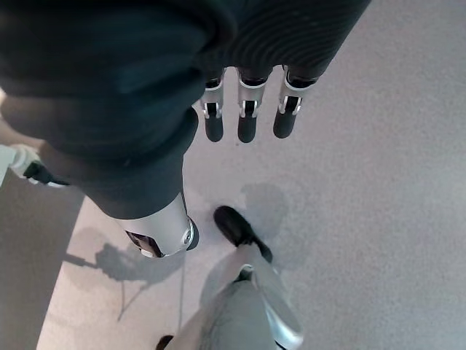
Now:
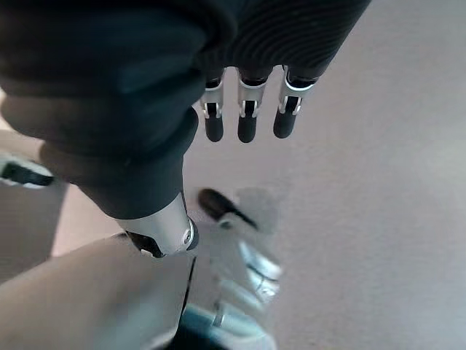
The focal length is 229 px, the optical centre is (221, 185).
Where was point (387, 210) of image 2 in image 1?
[416, 252]
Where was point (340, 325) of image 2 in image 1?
out of view
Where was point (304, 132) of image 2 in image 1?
[333, 158]
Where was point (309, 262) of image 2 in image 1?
[323, 297]
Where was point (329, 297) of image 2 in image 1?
[341, 337]
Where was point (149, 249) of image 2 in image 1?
on the gripper
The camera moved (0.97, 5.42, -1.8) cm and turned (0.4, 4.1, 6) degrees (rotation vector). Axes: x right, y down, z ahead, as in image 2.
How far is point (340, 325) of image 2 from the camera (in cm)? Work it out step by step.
Match in image 1: out of view, so can't triangulate
Depth ~ 58.4 cm
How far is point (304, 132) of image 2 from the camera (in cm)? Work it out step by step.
Match in image 1: (333, 158)
Lens distortion: small
Corrected for the turn = (333, 158) rotated by (-0.4, -4.1, -6) degrees = (310, 150)
Shift in y = 150 - 132 = 18 px
Pixels from centre = 150 - 185 = -35 px
Depth = (focal length * move down - pixels from centre * move ahead) / shift = (229 * 5.42 - (-35) * (-1.8)) / 18 = (1241.18 - 63) / 18 = 1178.18 / 18 = 65.5 cm
